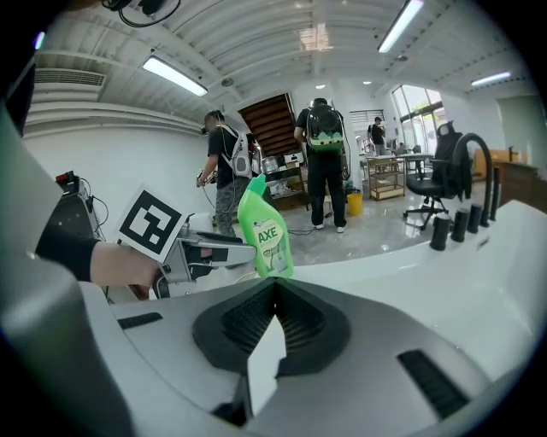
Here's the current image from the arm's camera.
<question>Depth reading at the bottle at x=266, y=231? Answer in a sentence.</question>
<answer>That's 0.8 feet.</answer>
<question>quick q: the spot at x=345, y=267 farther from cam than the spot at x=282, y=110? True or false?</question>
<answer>False</answer>
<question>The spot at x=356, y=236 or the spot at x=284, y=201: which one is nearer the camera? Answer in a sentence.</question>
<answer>The spot at x=356, y=236 is the nearer one.</answer>
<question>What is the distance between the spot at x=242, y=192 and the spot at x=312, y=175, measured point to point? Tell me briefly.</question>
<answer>2.6 feet</answer>
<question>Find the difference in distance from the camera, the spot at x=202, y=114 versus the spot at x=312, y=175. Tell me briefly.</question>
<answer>3.7 feet farther.</answer>
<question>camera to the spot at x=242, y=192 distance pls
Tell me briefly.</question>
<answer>Depth: 3.6 feet.</answer>
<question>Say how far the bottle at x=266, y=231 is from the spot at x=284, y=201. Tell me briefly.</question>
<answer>Approximately 8.4 feet.</answer>
